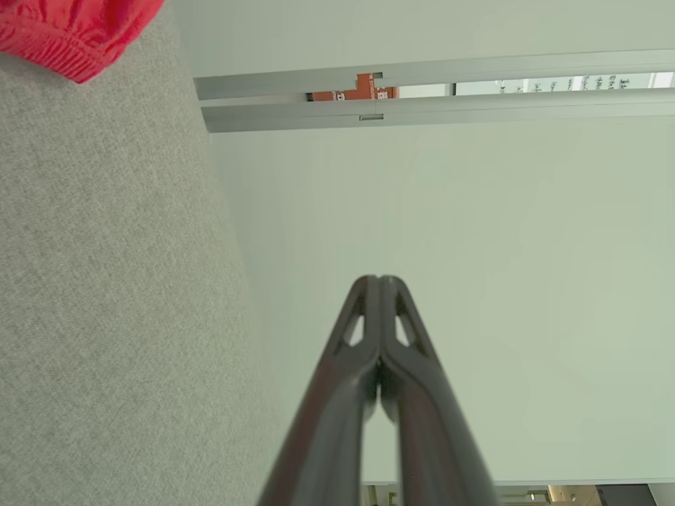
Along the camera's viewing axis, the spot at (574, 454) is 101.0 centimetres out.
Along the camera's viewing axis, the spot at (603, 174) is 64.3 centimetres out.
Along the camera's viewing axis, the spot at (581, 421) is 94.1 centimetres out.
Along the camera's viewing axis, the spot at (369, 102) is 62.5 centimetres out.
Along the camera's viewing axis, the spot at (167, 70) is 29.4 centimetres out.
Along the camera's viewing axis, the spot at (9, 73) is 17.1 centimetres out.
